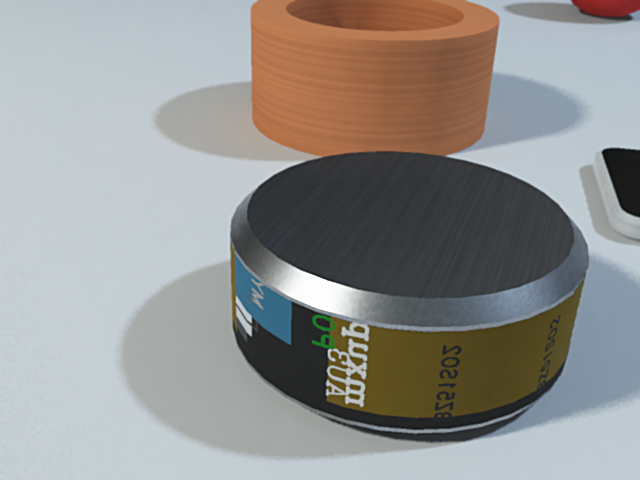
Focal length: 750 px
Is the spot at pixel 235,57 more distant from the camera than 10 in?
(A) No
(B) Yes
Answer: B
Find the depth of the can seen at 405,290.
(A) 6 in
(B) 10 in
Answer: A
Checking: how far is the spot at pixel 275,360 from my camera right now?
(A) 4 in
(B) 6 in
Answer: B
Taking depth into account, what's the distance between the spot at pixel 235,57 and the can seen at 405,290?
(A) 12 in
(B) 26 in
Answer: A
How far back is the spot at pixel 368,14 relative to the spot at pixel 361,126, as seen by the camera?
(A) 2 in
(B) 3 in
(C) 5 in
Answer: B
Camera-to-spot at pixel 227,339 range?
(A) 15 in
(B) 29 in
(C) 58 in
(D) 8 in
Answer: D
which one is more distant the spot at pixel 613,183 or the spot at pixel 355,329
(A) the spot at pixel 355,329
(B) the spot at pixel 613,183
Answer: B
